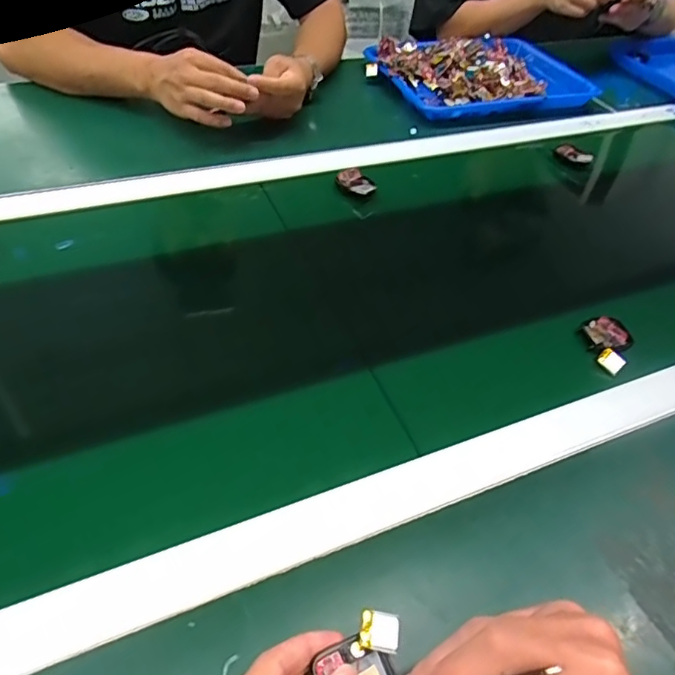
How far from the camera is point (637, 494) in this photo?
0.42 m

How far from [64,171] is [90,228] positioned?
0.362 feet

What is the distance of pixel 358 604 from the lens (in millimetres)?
348

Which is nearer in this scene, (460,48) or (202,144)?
(202,144)

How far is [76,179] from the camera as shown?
0.65 m

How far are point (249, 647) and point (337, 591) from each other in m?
0.06

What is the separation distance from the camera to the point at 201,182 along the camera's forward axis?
63.7 cm

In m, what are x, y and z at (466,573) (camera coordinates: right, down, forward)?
(0.086, 0.157, 0.368)

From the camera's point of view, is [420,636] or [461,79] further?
[461,79]

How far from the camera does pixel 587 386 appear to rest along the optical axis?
51.3 cm

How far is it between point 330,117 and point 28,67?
0.42 metres

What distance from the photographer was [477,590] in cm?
36.2

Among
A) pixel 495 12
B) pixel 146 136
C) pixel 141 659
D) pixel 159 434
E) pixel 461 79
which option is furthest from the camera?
pixel 495 12

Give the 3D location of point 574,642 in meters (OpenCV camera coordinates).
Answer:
(0.107, 0.138, 0.250)

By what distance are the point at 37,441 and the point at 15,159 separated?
422mm

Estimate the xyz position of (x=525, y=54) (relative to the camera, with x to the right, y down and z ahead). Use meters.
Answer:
(0.345, -0.520, 1.014)

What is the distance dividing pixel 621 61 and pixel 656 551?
3.090 feet

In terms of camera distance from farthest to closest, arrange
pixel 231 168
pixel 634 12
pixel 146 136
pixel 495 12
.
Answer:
1. pixel 495 12
2. pixel 634 12
3. pixel 146 136
4. pixel 231 168

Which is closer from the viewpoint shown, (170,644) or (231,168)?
(170,644)

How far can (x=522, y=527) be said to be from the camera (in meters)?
0.39

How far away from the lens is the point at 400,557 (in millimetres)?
369

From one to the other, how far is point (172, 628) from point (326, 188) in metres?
0.50

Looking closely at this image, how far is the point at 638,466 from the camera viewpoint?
17.16 inches
